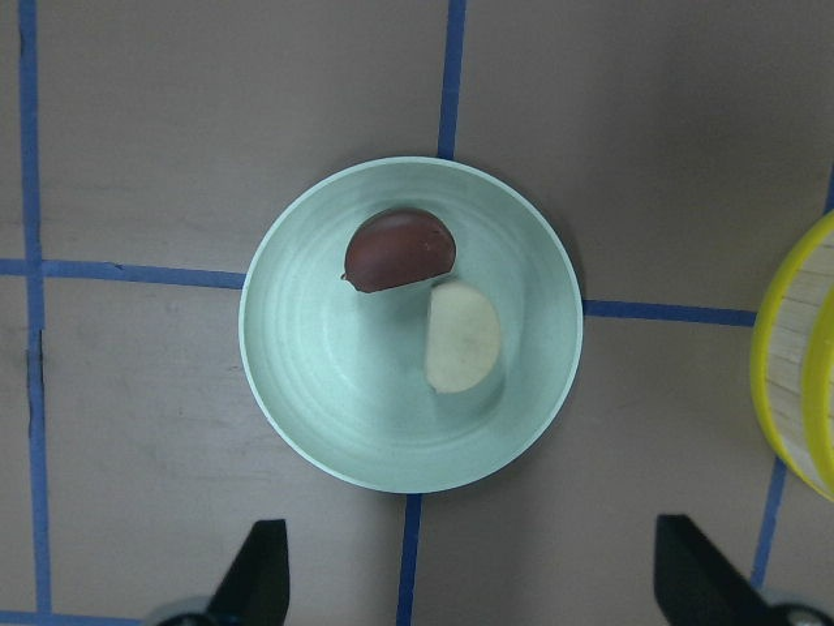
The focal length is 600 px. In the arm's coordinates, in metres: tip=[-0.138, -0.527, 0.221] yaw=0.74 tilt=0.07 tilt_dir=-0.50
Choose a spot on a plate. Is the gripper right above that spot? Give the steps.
Plate: at (331, 352)
Going straight down, the gripper lands at: (435, 362)
Error right in the picture ~ -0.062 m
Error up in the picture ~ -0.003 m
Picture right, in the arm's axes = (cos(yaw), sin(yaw)) = (cos(0.74), sin(0.74)) = (0.738, 0.674)
Picture up, in the arm's axes = (-sin(yaw), cos(yaw)) = (-0.674, 0.738)
Move = error right * picture right + error up * picture up = -0.062 * (0.738, 0.674) + (-0.003) * (-0.674, 0.738) = (-0.044, -0.044) m
Goal = tip + move = (-0.138, -0.527) + (-0.044, -0.044) = (-0.182, -0.571) m
Length of the move = sqrt((-0.044)**2 + (-0.044)**2) = 0.062 m
Lined up (within 0.02 m)? 0.062 >= 0.02, so no
